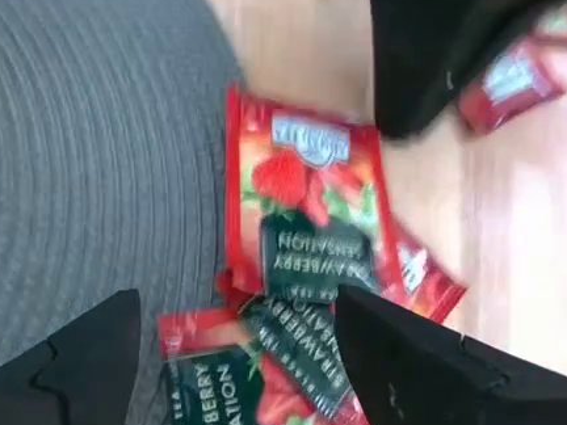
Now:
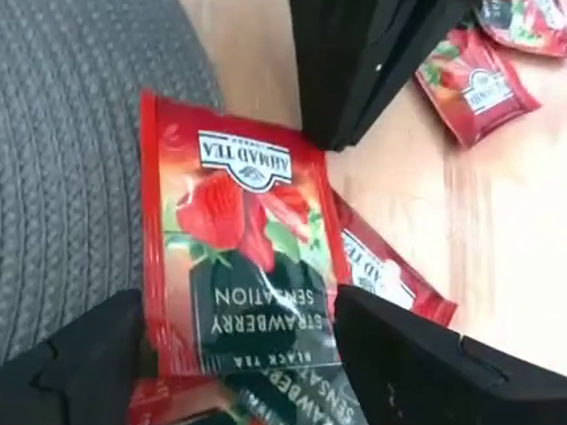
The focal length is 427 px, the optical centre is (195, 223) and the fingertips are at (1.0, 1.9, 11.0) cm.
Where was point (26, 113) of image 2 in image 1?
[89, 112]
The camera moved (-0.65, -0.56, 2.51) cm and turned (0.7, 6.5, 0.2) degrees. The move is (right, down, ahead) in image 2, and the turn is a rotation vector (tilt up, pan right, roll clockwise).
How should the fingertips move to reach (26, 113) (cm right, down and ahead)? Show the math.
In image 1: (89, 112)
Lens distortion: small
Without the rotation = (89, 112) rotated by (-0.7, -6.5, -0.2) degrees = (36, 114)
Shift in x = 36 - 26 = 10 px
Pixels from centre = 36 - 195 = -159 px
Depth = (focal length * move right - pixels from centre * move ahead) / shift = (427 * (-0.65) - (-159) * 2.51) / 10 = (-277.55 - (-399.09)) / 10 = 121.54 / 10 = 12.2 cm
Right of the camera = (x - centre x) * depth / focal length = (26 - 195) * 12.2 / 427 = -4.8 cm
Down from the camera = (y - centre y) * depth / focal length = (113 - 223) * 12.2 / 427 = -3.1 cm
Offset = (right, down, depth) - fingertips = (-4.8, -3.1, 12.2) - (1.0, 1.9, 11.0) = (-5.8, -5.0, 1.2) cm
Is that point where the fingertips would close? no
